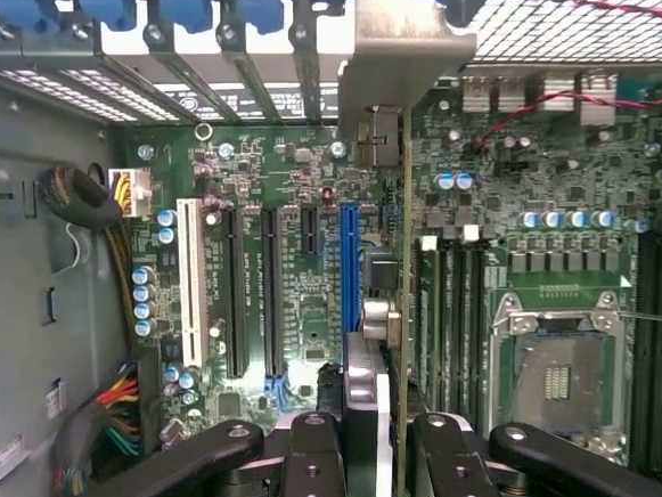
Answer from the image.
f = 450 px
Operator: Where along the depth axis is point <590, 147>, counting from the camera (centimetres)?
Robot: 23.6 centimetres
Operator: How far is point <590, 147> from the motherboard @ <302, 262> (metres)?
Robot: 0.167 metres
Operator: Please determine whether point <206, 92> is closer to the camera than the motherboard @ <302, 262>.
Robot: yes
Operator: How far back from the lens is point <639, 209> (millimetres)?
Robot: 239 millimetres
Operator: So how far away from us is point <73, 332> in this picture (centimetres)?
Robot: 19.8 centimetres
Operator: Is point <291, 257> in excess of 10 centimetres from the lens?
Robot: yes
